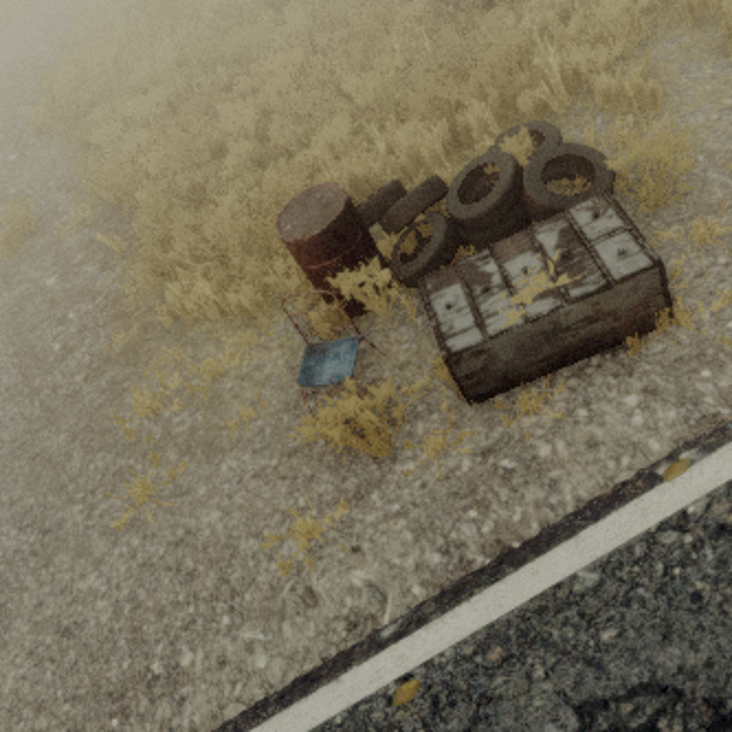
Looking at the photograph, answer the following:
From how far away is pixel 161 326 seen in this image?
22.6 feet

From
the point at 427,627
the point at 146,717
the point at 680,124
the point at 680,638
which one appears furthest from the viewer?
the point at 680,124

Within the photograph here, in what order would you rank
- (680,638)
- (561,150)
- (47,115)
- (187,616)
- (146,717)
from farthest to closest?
1. (47,115)
2. (561,150)
3. (187,616)
4. (146,717)
5. (680,638)

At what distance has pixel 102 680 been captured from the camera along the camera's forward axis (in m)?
4.43

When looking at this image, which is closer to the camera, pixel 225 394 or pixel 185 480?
pixel 185 480

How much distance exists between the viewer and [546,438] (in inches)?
163

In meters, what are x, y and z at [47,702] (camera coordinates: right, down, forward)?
(-2.09, 2.20, 4.50)

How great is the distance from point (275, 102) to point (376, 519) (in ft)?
17.5

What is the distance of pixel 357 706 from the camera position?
3.49m

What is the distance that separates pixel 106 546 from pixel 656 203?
4592 mm

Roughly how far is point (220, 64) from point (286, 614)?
812cm

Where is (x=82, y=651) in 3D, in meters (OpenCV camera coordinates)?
(-1.91, 1.92, 4.64)

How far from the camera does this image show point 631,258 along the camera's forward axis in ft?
13.1

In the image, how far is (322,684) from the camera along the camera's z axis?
3.66m

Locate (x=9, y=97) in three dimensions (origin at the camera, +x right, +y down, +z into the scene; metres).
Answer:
(-7.56, -5.67, 14.64)

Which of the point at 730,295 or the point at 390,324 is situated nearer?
the point at 730,295

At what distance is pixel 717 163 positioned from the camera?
16.0 ft

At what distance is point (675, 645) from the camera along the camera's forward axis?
3052 millimetres

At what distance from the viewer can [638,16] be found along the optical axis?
5.93 meters

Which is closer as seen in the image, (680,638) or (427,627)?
(680,638)

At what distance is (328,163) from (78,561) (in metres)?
4.04

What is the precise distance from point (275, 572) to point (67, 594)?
5.79ft

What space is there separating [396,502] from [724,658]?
6.27 feet
